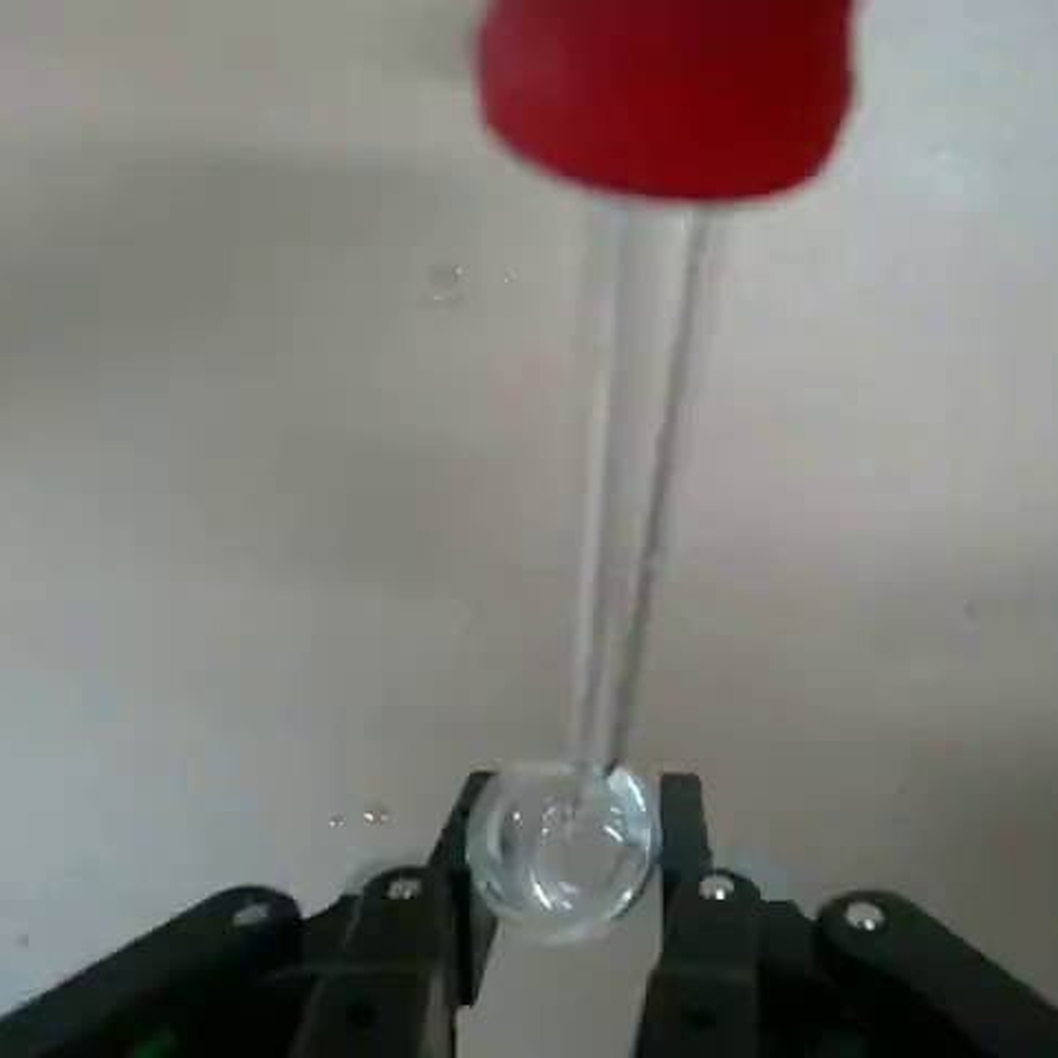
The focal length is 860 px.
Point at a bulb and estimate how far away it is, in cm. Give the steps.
Location: (563, 836)
Edge pixels: (563, 763), (563, 944)
Apparent span = 944 - 763 = 181 px
Physical span ≈ 2.8 cm
Depth = focal length * physical span / apparent span = 860 * 2.8 / 181 = 13.3 cm
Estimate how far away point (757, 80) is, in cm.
28.5
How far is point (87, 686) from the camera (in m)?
0.29
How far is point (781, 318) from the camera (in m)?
0.32
